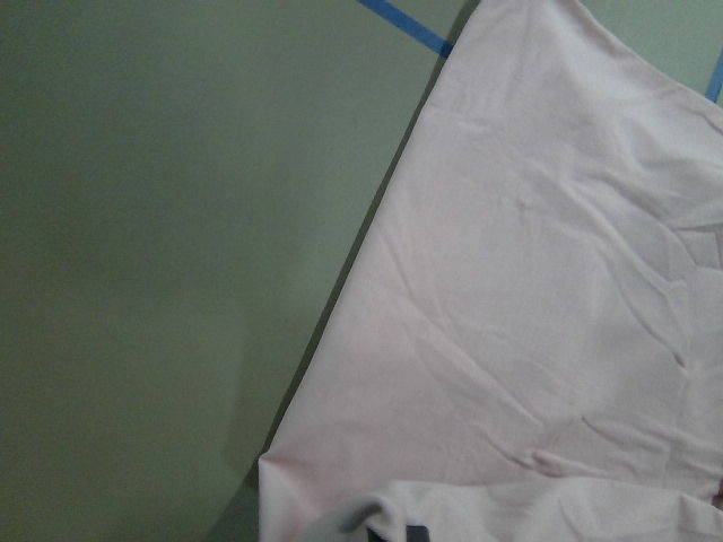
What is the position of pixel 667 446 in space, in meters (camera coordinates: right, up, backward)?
(0.185, -0.105, -0.318)

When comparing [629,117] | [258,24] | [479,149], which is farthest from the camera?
[629,117]

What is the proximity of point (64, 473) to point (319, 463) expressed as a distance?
0.122 metres

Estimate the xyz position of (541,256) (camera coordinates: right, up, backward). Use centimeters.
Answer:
(10.6, 1.0, -31.1)

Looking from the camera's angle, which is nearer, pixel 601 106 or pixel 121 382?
pixel 121 382

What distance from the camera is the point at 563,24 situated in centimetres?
32.8

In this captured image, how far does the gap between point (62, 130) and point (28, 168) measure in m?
0.025

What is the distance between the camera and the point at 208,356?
0.877 feet

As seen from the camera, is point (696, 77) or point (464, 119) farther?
point (696, 77)

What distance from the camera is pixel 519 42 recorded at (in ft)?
1.050

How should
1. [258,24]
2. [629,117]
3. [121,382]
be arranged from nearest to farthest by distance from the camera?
[121,382] < [258,24] < [629,117]

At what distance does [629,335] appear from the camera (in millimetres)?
318

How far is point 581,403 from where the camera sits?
0.308 metres

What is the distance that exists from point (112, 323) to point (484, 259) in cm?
20.1

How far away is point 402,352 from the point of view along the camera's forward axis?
0.946 ft

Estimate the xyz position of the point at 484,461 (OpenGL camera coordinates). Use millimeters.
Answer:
(67, -104, -290)

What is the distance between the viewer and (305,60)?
0.292 m

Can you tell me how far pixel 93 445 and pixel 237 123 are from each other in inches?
6.97

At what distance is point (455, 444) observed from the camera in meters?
0.288

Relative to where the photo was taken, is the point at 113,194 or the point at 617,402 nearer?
the point at 113,194

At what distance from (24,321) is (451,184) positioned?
232mm

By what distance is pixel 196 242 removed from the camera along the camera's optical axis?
0.271m

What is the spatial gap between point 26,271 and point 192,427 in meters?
0.110
